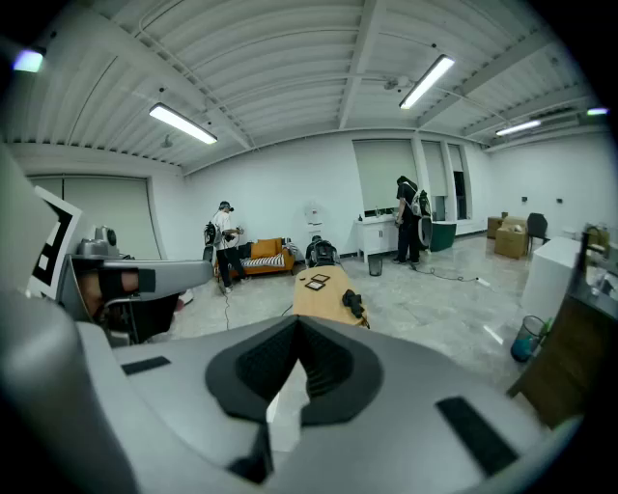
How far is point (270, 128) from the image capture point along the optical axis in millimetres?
2262

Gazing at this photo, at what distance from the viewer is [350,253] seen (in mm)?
2989

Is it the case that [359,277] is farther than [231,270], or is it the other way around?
[231,270]

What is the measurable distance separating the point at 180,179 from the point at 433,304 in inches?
193.49

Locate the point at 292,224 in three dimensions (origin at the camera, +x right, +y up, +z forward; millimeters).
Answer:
(-215, 469, 2924)

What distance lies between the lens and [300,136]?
2.423 meters

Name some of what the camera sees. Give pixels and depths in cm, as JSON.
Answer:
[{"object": "folded umbrella", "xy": [354, 302], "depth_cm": 82.9}]

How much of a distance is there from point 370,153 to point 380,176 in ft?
1.750

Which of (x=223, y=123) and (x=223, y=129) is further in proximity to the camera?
(x=223, y=129)

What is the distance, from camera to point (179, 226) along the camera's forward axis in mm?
2614

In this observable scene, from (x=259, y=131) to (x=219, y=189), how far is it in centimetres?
146.3

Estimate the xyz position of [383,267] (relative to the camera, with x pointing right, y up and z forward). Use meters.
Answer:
(1.341, -0.337, 2.214)

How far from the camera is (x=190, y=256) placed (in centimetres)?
289.5

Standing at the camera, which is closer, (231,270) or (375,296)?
(375,296)

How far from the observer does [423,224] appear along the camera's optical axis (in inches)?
72.14

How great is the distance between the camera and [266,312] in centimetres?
164.9

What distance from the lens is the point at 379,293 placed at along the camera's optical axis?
158.3 cm

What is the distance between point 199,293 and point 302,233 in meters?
2.352
